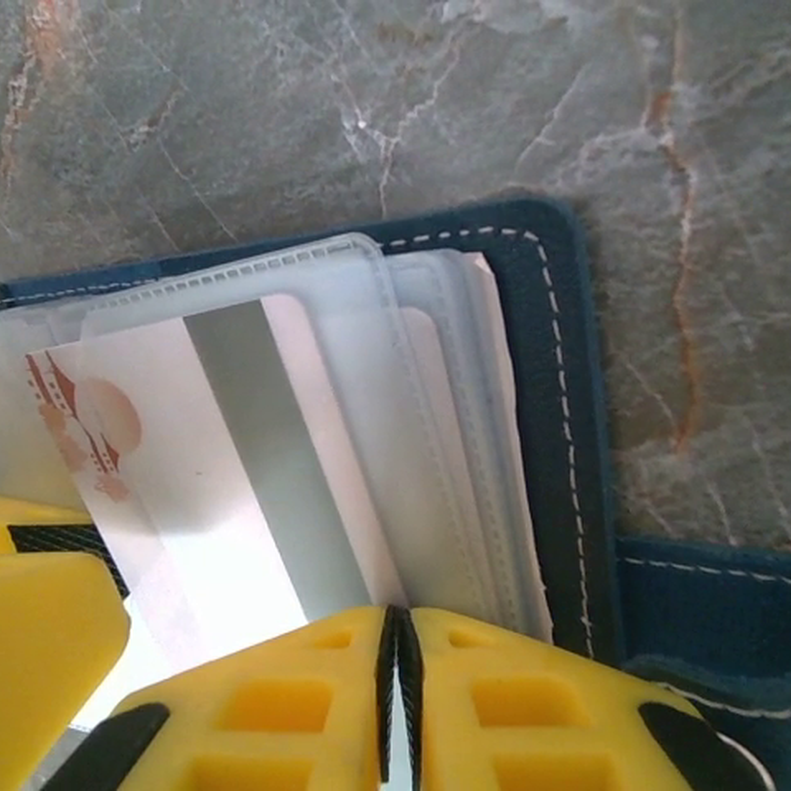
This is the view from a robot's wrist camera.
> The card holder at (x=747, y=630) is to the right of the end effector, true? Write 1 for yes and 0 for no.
1
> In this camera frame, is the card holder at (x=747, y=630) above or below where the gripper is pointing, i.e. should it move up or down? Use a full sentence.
Aiming the end effector at the card holder at (x=747, y=630) requires, in the camera image, a move up.
